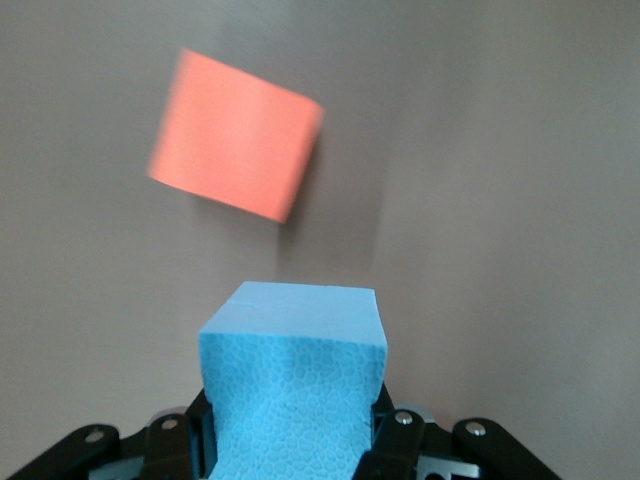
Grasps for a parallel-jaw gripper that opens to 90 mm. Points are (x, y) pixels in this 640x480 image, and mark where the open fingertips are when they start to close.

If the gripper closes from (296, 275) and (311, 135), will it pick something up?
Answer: No

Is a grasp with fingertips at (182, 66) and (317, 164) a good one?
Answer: Yes

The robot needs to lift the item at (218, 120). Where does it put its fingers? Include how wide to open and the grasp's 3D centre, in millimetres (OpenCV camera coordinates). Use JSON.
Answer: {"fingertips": [[164, 114], [315, 172]], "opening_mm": 84, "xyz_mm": [-43, -52, 207]}

